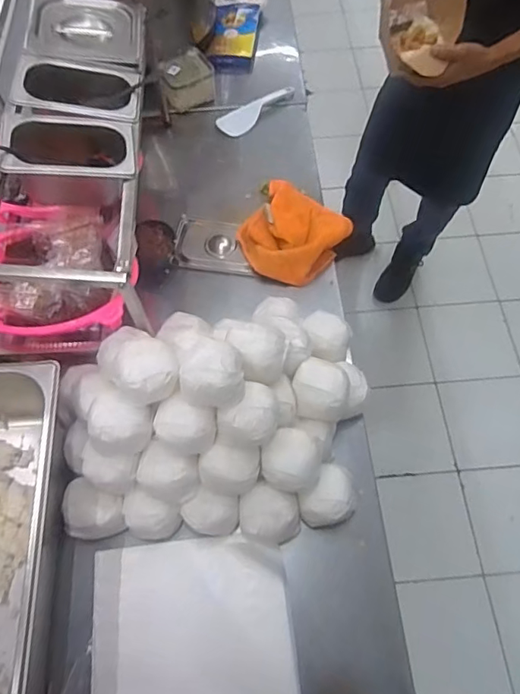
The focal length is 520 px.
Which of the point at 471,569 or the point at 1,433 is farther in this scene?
the point at 471,569

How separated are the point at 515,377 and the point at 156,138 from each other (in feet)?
4.456

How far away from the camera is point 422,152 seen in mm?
1449

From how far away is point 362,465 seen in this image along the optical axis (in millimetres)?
759

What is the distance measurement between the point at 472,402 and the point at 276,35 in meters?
1.285

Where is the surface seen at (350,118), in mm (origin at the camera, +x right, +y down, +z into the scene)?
(412, -1037, 2390)

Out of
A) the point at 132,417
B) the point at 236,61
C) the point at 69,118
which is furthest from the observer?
the point at 236,61

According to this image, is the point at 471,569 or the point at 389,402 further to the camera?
the point at 389,402

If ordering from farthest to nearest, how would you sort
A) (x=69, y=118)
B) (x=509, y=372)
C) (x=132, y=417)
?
(x=509, y=372)
(x=69, y=118)
(x=132, y=417)

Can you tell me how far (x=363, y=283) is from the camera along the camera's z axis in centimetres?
196.0

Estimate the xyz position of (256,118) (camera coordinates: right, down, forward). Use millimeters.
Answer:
(-8, -481, 1105)

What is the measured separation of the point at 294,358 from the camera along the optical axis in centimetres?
74.1

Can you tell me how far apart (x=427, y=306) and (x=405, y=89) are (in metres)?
0.834

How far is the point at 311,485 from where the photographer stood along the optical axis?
695 millimetres

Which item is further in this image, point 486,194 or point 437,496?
point 486,194

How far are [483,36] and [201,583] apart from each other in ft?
3.704

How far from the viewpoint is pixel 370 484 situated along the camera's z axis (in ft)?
2.443

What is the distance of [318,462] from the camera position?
69.6 cm

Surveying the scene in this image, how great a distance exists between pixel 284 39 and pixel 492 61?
55.4 centimetres

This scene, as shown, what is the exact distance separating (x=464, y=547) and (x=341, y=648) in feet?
2.994

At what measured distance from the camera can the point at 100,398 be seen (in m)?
0.669

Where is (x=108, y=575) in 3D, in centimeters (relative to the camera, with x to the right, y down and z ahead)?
(-20.8, 31.4, 70.4)

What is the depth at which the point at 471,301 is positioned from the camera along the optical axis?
1.932 m
